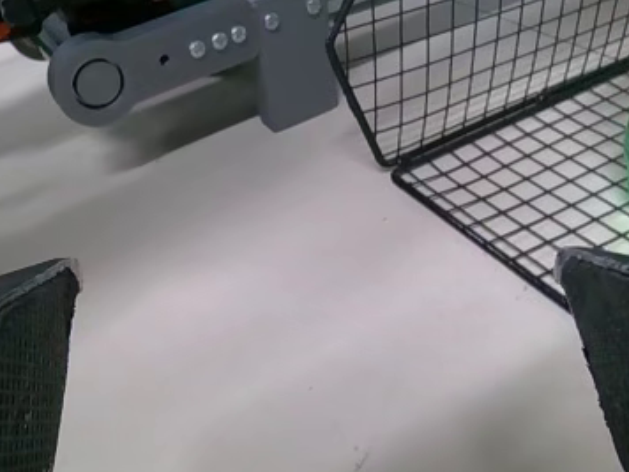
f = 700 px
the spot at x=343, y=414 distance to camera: 219 mm
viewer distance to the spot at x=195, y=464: 209 mm
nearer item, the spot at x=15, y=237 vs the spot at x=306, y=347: the spot at x=306, y=347
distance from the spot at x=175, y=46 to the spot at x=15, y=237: 117 mm
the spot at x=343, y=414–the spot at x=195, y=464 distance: 48 mm
